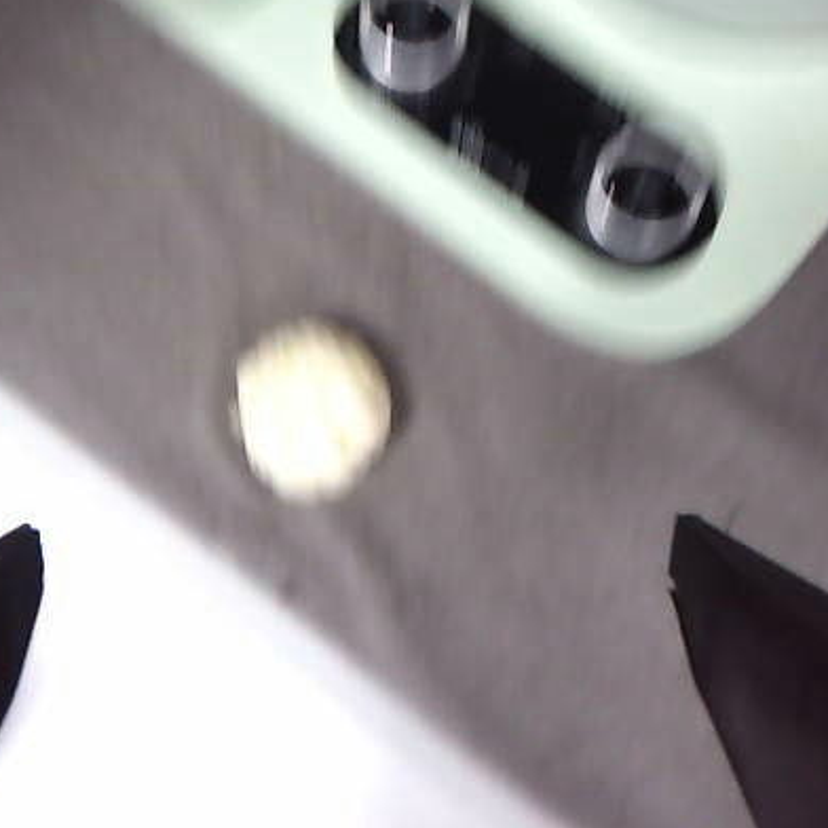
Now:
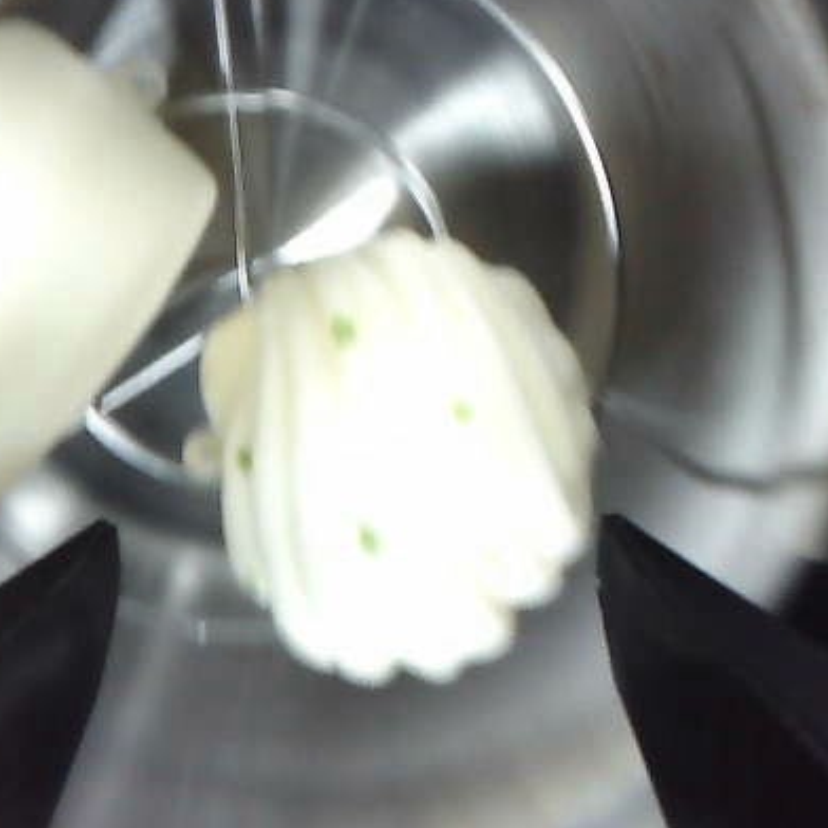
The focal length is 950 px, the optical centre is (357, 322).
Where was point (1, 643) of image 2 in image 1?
on the gripper
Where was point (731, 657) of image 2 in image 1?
on the gripper
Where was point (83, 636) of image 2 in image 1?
on the gripper
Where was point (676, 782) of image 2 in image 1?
on the gripper
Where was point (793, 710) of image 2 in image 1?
on the gripper
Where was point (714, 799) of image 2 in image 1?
on the gripper
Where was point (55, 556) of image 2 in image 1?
on the gripper
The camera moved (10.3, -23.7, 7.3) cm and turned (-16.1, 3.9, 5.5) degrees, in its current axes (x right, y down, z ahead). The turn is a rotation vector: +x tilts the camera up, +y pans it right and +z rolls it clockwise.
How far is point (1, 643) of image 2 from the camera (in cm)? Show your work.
Match in image 1: it moves with the camera, so can't triangulate
Depth by eye ≈ 9.0 cm
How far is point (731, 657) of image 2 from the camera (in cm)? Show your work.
Match in image 1: it moves with the camera, so can't triangulate
Depth by eye ≈ 8.7 cm
